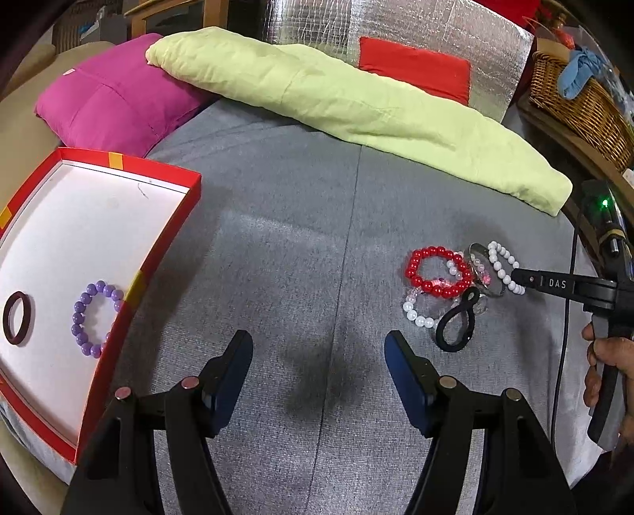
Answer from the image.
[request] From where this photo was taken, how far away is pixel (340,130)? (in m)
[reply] 0.327 m
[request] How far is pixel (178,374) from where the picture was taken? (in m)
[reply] 0.128 m
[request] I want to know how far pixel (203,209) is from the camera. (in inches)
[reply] 8.4 in
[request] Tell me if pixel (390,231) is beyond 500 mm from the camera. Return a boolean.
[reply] false
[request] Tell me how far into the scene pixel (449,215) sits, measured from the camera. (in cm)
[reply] 25.9 cm
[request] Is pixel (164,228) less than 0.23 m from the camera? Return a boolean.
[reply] true
